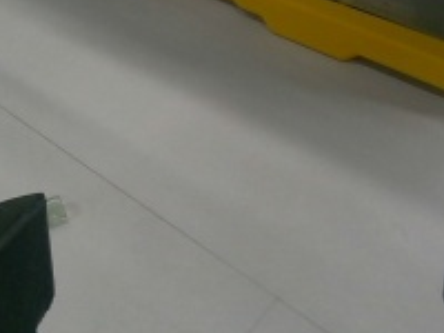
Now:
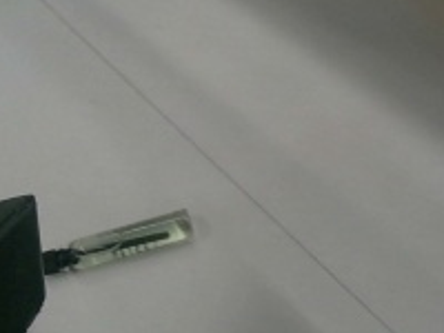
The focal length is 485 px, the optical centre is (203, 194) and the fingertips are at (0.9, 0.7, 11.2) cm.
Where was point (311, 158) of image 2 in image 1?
[162, 153]
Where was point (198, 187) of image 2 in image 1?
[71, 183]
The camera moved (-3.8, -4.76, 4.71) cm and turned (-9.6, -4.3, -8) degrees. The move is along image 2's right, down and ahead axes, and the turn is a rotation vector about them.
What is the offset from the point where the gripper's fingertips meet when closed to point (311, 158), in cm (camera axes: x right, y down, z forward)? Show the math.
In image 1: (162, 153)
Lens distortion: small
With the camera's turn undone = (162, 153) rotated by (9.6, 4.3, 8) degrees = (210, 67)
Parallax in x = 210 - 311 = -101 px
Pixels from centre = 210 - 203 = 7 px
Depth = (focal length · move right - pixels from centre · move ahead) / parallax = (485 · (-3.8) - 7 · 4.71) / (-101) = (-1843 - 32.97) / (-101) = -1875.97 / (-101) = 18.6 cm
Right of the camera = (x - centre x) · depth / focal length = (311 - 203) · 18.6 / 485 = 4.1 cm
Down from the camera = (y - centre y) · depth / focal length = (158 - 194) · 18.6 / 485 = -1.4 cm
From the fingertips = (right, down, depth) - fingertips = (4.1, -1.4, 18.6) - (0.9, 0.7, 11.2) = (3.2, -2.1, 7.4) cm
Between the fingers? no
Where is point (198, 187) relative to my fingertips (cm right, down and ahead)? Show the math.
In image 1: (71, 183)
Lens distortion: small
With the camera's turn undone = (71, 183) rotated by (9.6, 4.3, 8) degrees = (116, 86)
Parallax in y = 86 - 187 = -101 px
Pixels from centre = 86 - 194 = -108 px
Depth = (focal length · move down - pixels from centre · move ahead) / parallax = (485 · (-4.76) - (-108) · 4.71) / (-101) = (-2308.6 - (-508.68)) / (-101) = -1799.92 / (-101) = 17.8 cm
Right of the camera = (x - centre x) · depth / focal length = (198 - 203) · 17.8 / 485 = -0.2 cm
Down from the camera = (y - centre y) · depth / focal length = (187 - 194) · 17.8 / 485 = -0.3 cm
From the fingertips = (right, down, depth) - fingertips = (-0.2, -0.3, 17.8) - (0.9, 0.7, 11.2) = (-1.1, -1.0, 6.6) cm
Between the fingers? no
